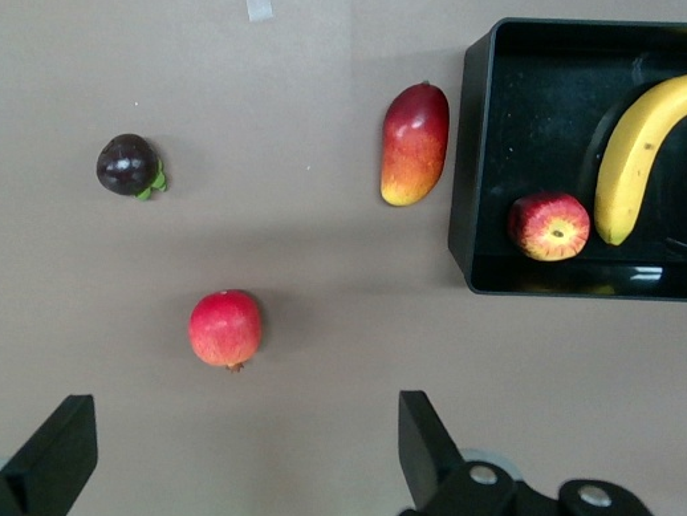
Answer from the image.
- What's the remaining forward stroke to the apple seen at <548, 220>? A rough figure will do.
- approximately 33 centimetres
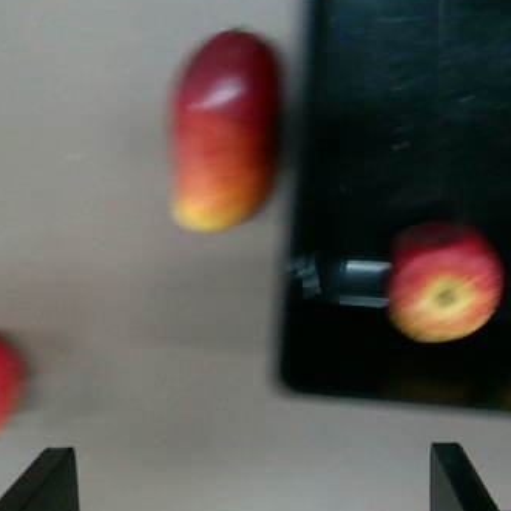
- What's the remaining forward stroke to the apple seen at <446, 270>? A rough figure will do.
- approximately 18 centimetres
